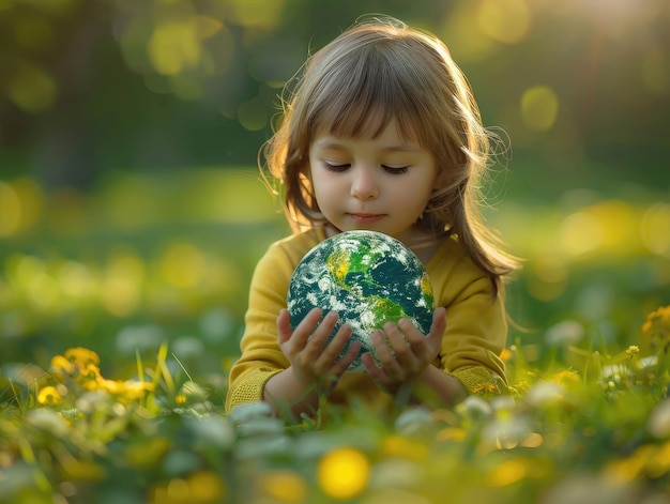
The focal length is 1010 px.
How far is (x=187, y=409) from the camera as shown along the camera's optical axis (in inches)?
132

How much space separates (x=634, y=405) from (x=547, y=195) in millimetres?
9165

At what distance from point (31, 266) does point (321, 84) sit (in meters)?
3.91

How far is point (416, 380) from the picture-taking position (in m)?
3.28

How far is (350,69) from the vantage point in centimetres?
359

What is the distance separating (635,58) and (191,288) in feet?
30.2

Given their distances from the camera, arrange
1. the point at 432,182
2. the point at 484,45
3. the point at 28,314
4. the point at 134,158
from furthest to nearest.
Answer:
the point at 134,158, the point at 484,45, the point at 28,314, the point at 432,182

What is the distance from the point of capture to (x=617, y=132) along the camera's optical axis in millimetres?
14961

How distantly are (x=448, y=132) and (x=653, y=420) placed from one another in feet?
5.11

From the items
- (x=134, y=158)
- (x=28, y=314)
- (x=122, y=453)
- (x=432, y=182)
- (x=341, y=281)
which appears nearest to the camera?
(x=122, y=453)

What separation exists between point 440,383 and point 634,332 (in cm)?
163

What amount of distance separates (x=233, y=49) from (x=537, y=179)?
5.35 m

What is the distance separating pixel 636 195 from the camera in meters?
10.5

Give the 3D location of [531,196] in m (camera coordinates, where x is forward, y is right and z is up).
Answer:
(11.43, 2.23, 0.63)

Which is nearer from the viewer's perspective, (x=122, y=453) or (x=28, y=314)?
(x=122, y=453)

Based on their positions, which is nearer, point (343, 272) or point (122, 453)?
point (122, 453)

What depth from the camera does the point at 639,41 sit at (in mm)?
13406

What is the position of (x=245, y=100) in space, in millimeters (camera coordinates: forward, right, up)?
(15938, -1416, 2408)

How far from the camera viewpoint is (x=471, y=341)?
12.2 ft

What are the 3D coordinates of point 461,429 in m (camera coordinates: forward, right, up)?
(2.62, 0.33, -0.46)

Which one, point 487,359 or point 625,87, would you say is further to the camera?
point 625,87

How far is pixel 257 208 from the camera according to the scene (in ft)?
44.4

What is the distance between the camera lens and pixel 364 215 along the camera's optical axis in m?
3.58
